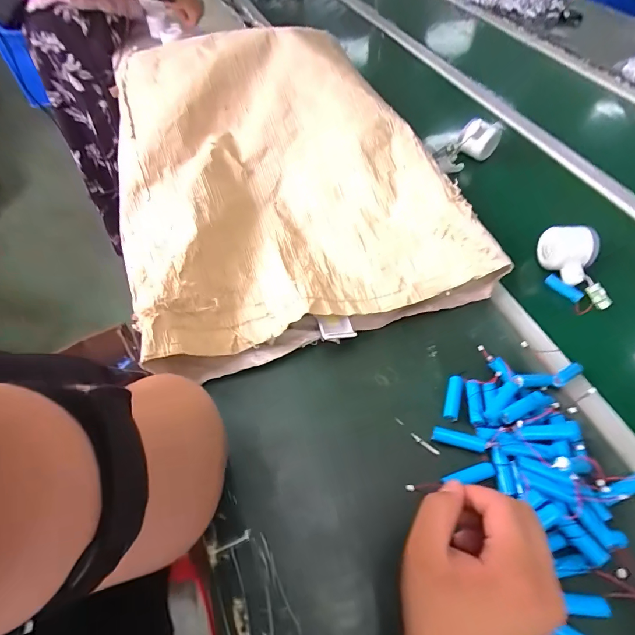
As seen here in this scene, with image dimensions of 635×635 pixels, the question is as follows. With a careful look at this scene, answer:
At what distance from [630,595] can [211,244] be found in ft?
1.711

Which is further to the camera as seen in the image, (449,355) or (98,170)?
(98,170)

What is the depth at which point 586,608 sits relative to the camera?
0.303 meters

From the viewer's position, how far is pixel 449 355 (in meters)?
0.452

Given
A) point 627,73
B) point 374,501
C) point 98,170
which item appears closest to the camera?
point 374,501

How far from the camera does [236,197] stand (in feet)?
1.789

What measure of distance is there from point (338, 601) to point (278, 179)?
51.6cm

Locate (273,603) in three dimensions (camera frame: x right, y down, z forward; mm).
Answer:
(-36, 235, 310)

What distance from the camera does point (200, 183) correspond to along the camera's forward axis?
503mm

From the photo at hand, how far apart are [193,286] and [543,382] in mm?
400

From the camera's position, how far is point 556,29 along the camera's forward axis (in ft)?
3.851

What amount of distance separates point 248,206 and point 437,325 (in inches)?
12.26

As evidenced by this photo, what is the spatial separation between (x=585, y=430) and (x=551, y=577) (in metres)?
0.210

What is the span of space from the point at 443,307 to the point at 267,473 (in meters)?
0.287

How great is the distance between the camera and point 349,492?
1.195 feet

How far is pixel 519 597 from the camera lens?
220mm

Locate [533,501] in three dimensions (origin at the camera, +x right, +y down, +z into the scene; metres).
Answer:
(0.191, 0.163, 0.333)

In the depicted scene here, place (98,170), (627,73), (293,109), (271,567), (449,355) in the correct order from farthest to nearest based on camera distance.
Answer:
(98,170), (627,73), (293,109), (449,355), (271,567)

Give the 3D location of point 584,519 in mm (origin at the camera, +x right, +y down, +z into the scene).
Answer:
(227, 173, 321)

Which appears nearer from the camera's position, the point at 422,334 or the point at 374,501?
the point at 374,501

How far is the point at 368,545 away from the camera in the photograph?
1.107ft

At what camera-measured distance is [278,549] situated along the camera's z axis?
1.102 ft

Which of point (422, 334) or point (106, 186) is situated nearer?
point (422, 334)
